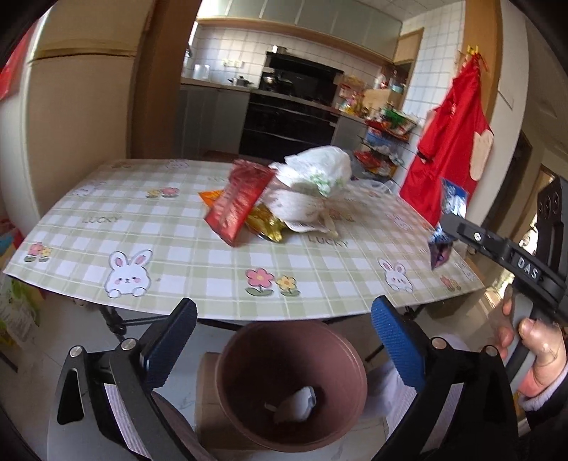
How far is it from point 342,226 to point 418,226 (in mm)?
376

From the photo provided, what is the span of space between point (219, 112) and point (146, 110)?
56.12 inches

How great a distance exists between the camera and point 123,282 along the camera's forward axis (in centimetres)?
24.0

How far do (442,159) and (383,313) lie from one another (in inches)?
40.87

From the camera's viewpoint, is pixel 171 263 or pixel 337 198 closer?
pixel 171 263

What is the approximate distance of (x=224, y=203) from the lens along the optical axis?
36.3cm

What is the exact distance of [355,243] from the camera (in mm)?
467

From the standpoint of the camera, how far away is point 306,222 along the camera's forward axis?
409 mm

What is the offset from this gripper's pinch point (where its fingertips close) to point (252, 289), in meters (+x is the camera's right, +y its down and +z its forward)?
(-0.042, 0.041, 0.167)

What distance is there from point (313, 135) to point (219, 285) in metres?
2.12

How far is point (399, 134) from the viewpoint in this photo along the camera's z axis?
1443mm

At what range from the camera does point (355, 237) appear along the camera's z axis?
49.0cm

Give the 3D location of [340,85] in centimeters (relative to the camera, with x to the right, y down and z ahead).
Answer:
(69.6, -180.1, 209.3)

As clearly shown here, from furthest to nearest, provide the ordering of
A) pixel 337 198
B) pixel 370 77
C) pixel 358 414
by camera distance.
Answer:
pixel 370 77 → pixel 337 198 → pixel 358 414

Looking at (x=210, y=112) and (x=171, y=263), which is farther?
(x=210, y=112)

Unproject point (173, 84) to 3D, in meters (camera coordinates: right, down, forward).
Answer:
(-0.521, -0.722, 0.762)

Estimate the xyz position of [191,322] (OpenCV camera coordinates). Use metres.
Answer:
(-0.047, 0.045, 0.099)

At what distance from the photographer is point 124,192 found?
1.364 ft

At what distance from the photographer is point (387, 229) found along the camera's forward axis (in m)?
0.58

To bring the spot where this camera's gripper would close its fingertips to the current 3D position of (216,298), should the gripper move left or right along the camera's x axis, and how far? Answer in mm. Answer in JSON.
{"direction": "left", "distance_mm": 86}

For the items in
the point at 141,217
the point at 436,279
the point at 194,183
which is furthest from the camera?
the point at 194,183

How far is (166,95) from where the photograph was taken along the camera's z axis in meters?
0.75

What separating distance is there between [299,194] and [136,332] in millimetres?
732

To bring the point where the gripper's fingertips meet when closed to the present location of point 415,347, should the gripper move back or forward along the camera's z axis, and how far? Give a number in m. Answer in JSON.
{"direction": "back", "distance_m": 0.065}

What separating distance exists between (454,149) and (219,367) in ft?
3.80

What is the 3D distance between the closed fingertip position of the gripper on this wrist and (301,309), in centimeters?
17.4

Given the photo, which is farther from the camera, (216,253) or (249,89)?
(249,89)
